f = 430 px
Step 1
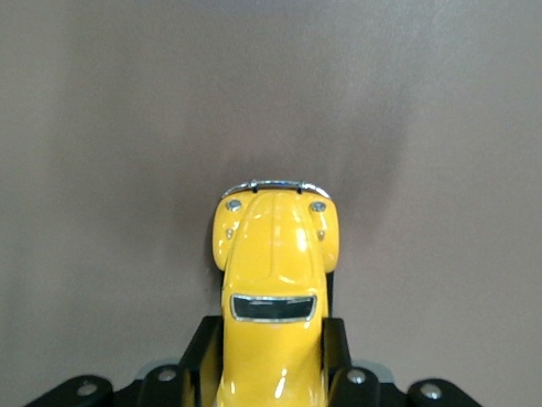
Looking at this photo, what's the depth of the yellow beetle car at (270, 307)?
It's 143 mm away.

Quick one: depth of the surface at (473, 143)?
Estimated at 168 mm.

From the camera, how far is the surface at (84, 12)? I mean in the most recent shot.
The surface at (84, 12) sits about 161 mm away.

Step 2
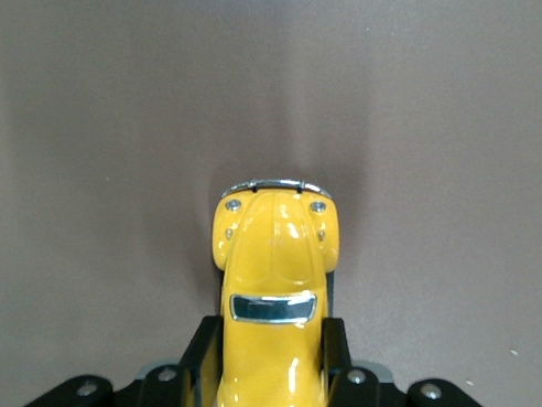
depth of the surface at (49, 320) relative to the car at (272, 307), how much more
It's 40 mm farther away.

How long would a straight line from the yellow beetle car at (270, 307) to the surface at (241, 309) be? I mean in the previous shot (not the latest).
It's about 10 mm.

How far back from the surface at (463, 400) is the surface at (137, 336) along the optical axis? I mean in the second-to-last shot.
80 mm.

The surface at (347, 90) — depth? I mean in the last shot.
160 mm from the camera.

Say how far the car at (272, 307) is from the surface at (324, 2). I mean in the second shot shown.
roughly 111 mm

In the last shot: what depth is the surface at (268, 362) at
About 142 mm from the camera.

